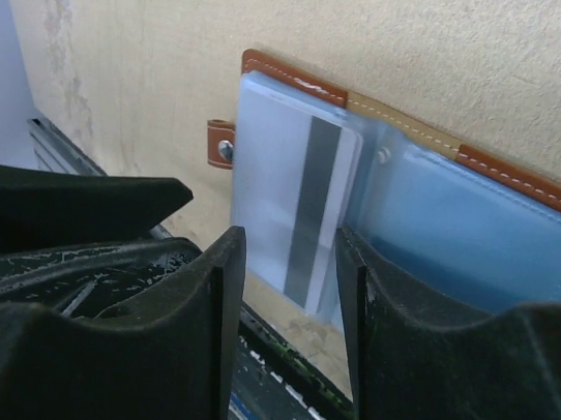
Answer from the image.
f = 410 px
1. lateral offset of the card holder at pixel <472, 222> from the gripper fingers?
Right 5.2 centimetres.
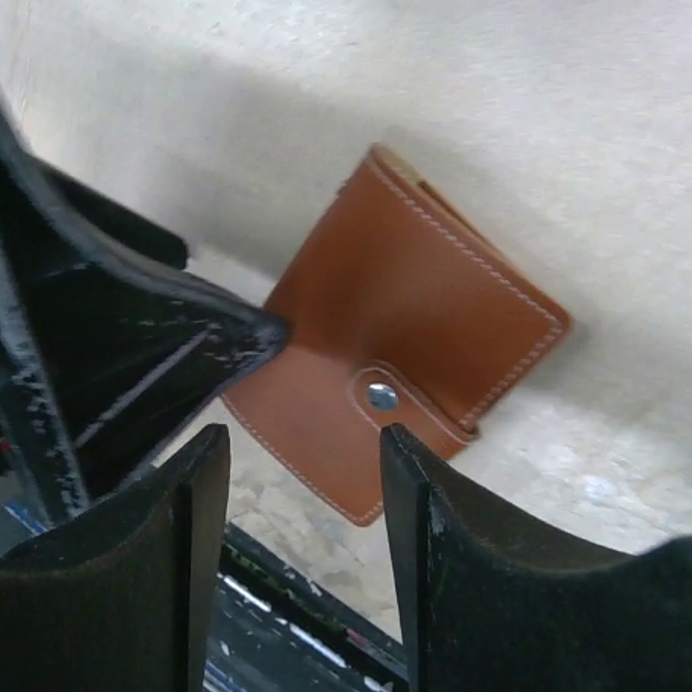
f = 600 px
2. lateral offset of the card holder at pixel <412, 341> from the gripper fingers?
Right 3.1 centimetres.
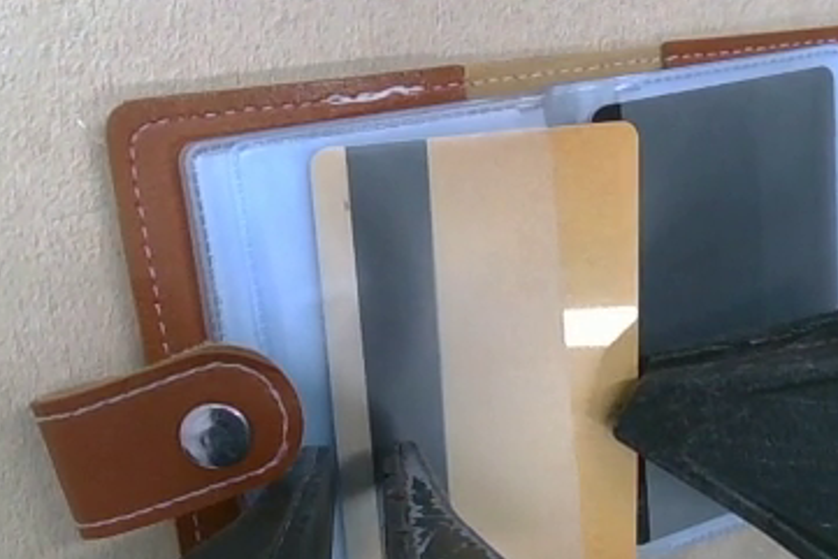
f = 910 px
3. lateral offset of the card holder at pixel <244, 270> from the gripper fingers?
Left 1.6 centimetres.
